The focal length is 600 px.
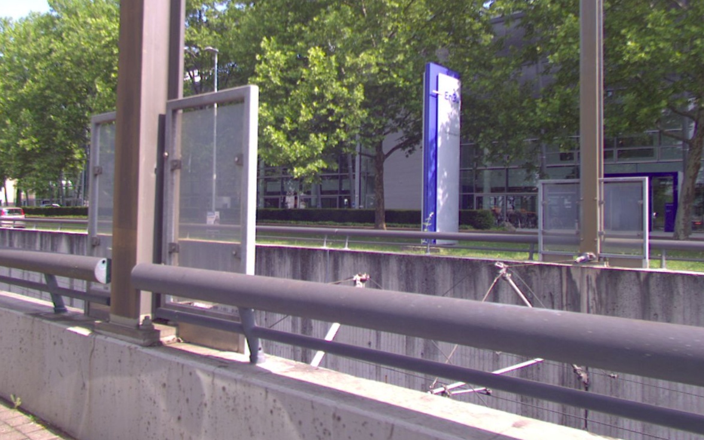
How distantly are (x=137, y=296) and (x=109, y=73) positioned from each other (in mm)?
22407

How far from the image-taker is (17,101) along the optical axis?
146ft

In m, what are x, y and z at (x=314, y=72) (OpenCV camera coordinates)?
(-0.16, -0.62, 2.56)

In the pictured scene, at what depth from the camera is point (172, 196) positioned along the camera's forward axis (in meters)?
32.3

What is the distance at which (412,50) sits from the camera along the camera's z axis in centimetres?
226

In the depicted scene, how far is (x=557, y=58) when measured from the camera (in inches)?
848

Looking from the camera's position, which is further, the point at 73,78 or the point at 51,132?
the point at 51,132

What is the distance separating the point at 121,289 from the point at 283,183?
16.2 m

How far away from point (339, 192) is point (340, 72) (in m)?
0.49

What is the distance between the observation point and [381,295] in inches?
455

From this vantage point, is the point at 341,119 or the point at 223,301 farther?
the point at 223,301

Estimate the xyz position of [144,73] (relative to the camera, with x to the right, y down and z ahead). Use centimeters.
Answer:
(-1106, -761, 3079)

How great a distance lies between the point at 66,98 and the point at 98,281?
28435 mm

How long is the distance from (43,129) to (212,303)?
35820mm

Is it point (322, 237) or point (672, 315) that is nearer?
point (322, 237)

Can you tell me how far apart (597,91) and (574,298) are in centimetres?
1252

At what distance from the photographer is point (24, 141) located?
4298 cm

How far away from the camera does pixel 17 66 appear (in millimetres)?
44150

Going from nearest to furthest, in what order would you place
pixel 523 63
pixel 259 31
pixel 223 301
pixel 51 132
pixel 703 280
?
pixel 259 31
pixel 703 280
pixel 223 301
pixel 523 63
pixel 51 132

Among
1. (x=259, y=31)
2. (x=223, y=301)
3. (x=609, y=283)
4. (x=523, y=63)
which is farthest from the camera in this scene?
(x=523, y=63)

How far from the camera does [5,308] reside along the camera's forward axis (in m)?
22.3

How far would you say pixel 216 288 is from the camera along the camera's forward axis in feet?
47.5

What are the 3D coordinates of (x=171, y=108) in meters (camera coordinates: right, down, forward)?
(-10.25, -6.15, 33.01)
